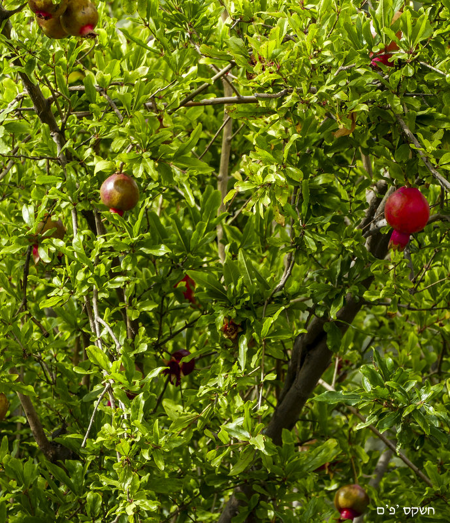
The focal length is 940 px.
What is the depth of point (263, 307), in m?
1.38
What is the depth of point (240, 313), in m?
1.36
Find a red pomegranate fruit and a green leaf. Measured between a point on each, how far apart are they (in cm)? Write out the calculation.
Red pomegranate fruit: pixel (388, 48), depth ~ 130.9 cm
Green leaf: pixel (338, 397), depth ~ 124.0 cm
Gap in the image plane ~ 48.1 cm
Depth gap = 130.9 - 124.0 = 6.9 cm
Straight-line distance = sqrt(gap in the image plane**2 + depth gap**2) = sqrt(48.1**2 + 6.9**2) = 48.6 cm
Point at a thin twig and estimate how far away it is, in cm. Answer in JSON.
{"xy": [93, 414], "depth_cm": 117.8}
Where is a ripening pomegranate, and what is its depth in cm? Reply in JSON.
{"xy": [405, 215], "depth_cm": 125.3}
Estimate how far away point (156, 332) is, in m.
1.61
